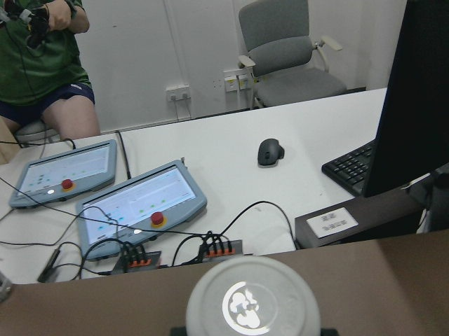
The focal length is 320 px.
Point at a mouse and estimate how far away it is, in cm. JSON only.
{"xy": [271, 152], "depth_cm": 88.3}
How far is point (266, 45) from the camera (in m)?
2.034
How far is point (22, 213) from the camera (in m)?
0.894
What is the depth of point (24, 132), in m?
1.372
